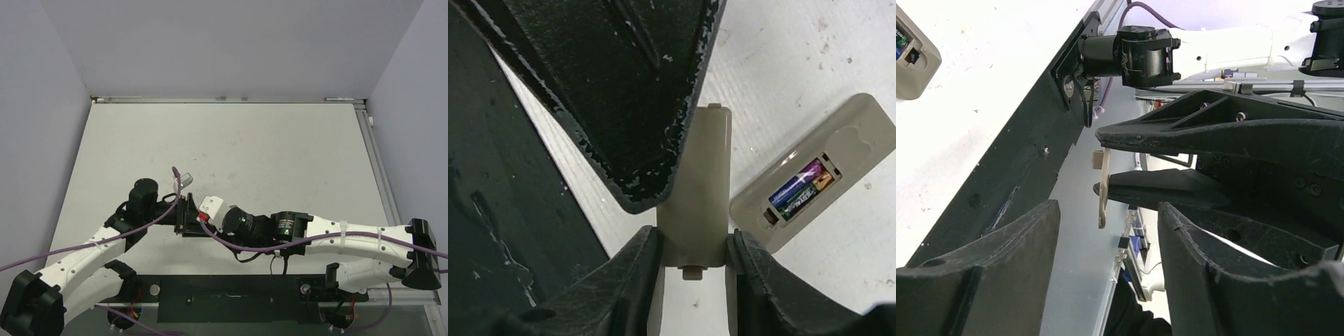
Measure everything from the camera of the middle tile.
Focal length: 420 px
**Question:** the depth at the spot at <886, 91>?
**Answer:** 302 millimeters

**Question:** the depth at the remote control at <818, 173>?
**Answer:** 285 millimeters

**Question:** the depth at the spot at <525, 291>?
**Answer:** 302 millimeters

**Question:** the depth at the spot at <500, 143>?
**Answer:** 299 millimeters

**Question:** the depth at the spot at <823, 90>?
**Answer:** 302 millimeters

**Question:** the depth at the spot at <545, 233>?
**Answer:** 303 millimeters

